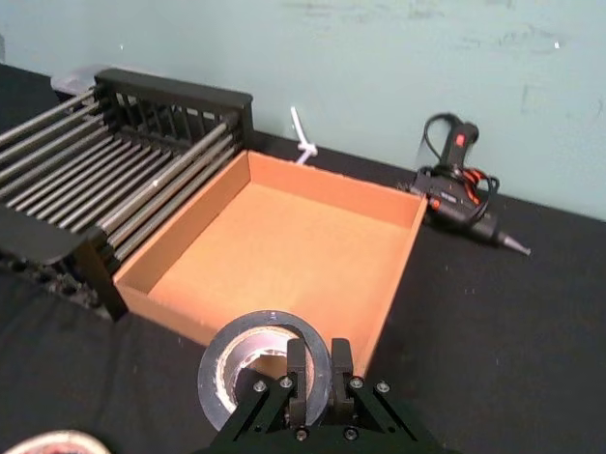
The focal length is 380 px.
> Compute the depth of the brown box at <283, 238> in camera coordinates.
37 cm
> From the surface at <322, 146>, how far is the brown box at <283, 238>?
18 cm
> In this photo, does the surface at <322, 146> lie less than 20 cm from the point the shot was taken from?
No
